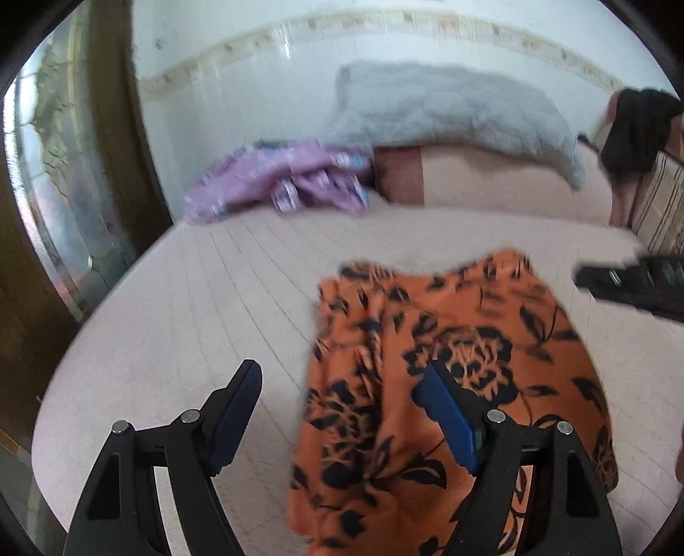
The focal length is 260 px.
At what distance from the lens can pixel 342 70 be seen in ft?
1.88

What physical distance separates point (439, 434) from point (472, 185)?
1.812ft

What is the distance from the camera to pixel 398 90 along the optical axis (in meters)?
0.42

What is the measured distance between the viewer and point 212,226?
515mm

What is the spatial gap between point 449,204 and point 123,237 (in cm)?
102.7

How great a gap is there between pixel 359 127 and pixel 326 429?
508mm

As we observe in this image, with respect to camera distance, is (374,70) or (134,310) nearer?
(134,310)

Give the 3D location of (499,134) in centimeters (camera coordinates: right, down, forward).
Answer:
(32.3, -32.5, 38.8)

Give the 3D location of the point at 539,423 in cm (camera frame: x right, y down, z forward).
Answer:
(11.6, 7.6, 10.6)

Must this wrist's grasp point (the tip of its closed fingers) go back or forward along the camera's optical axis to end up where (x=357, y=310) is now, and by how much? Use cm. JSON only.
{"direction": "forward", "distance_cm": 8.5}

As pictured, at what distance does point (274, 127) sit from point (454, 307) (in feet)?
2.82

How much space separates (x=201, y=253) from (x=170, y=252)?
4.22 inches

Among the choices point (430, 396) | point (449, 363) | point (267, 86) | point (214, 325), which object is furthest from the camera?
point (267, 86)

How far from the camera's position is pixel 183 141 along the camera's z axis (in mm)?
782

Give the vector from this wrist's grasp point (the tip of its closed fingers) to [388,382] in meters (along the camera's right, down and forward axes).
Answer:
(0.029, 0.018, 0.019)

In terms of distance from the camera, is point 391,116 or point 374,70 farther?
point 374,70

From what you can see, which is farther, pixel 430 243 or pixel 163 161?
pixel 163 161

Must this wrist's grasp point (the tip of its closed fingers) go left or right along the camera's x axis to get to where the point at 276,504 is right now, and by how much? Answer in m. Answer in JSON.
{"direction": "left", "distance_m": 0.044}

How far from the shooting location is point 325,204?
51.7 cm

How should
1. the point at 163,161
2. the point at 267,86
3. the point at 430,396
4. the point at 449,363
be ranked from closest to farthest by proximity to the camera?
the point at 430,396, the point at 449,363, the point at 267,86, the point at 163,161

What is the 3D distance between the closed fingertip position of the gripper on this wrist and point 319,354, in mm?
81

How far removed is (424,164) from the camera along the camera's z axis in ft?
1.64

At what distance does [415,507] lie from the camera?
0.291 ft

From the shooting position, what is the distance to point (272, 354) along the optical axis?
24.9 centimetres

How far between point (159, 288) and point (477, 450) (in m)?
0.47

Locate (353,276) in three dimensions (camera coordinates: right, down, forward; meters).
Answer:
(0.012, -0.017, 0.243)

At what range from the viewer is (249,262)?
15.38 inches
